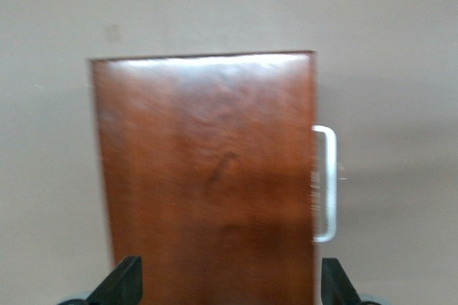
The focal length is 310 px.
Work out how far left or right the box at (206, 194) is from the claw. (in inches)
left: 1.8 inches
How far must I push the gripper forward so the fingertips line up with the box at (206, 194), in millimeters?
roughly 202 millimeters
